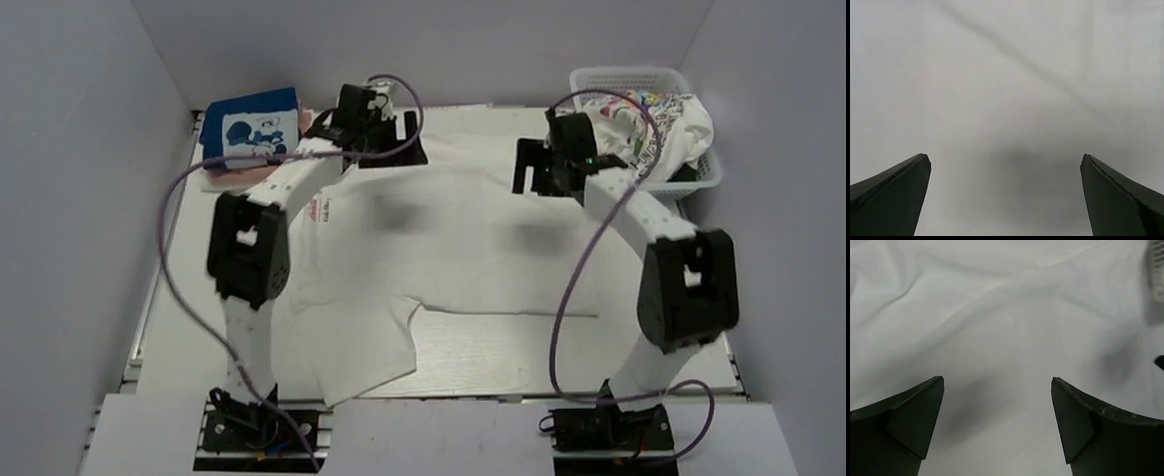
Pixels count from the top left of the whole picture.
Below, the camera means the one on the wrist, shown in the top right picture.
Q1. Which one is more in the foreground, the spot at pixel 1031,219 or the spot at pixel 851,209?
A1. the spot at pixel 851,209

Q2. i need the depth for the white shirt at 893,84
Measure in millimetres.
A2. about 266 millimeters

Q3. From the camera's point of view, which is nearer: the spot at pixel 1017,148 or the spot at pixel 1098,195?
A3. the spot at pixel 1098,195

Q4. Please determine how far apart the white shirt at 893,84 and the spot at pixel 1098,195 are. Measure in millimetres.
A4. about 216 millimeters

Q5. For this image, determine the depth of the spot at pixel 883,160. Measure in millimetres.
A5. about 276 millimeters

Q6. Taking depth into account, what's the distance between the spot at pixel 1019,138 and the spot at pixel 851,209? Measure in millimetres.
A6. about 181 millimeters

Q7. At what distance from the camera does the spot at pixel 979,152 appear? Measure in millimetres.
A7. about 260 millimeters

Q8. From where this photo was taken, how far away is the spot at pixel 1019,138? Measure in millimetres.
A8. about 252 millimeters

